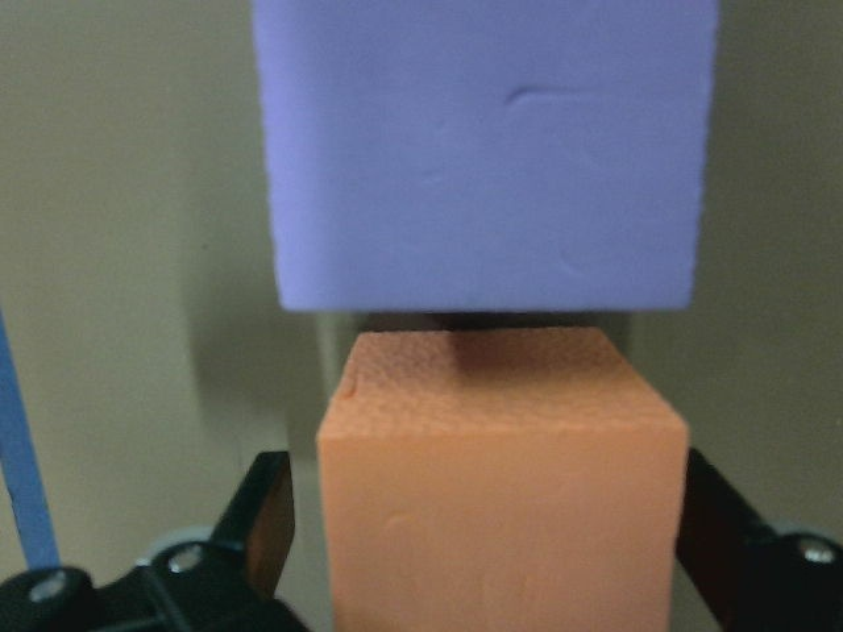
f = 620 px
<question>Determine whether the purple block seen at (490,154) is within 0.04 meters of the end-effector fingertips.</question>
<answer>no</answer>
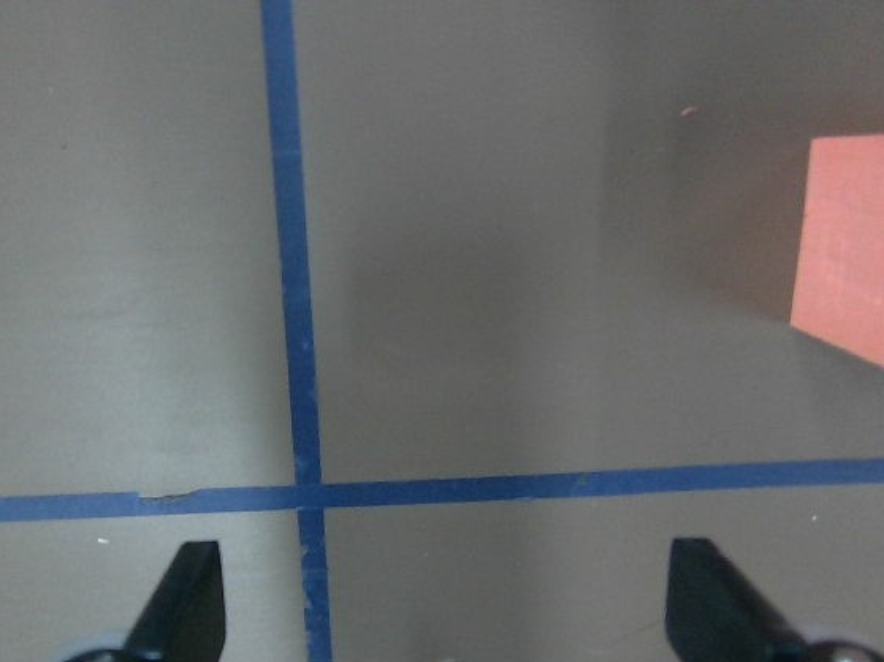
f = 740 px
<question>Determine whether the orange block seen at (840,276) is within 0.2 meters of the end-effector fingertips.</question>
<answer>yes</answer>
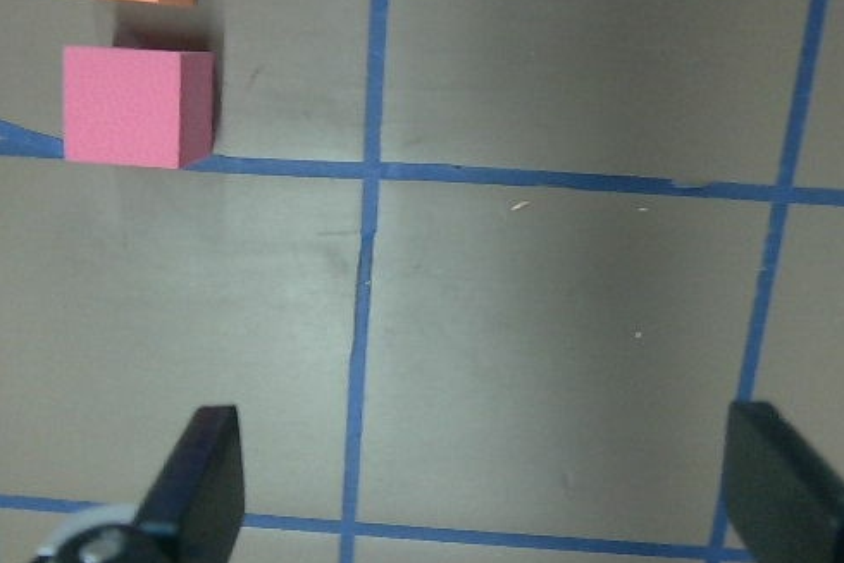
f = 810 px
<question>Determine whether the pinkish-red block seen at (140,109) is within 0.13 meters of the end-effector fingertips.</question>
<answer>no</answer>
